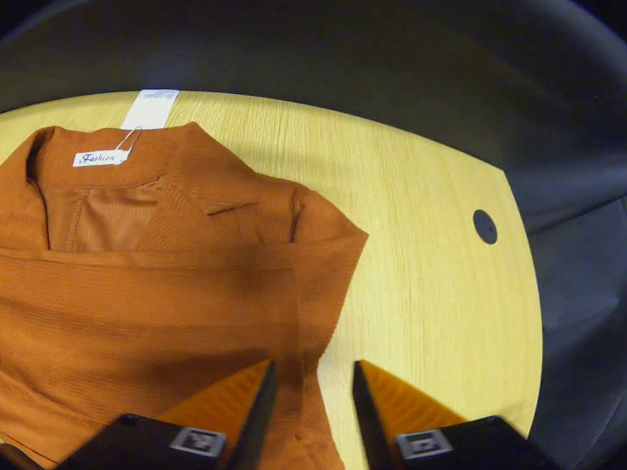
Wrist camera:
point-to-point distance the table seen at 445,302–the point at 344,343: 12.2 cm
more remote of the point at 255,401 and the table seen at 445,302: The table seen at 445,302
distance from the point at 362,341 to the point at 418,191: 19.1 cm
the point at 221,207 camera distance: 21.1 cm
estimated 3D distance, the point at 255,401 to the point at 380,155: 28.1 cm
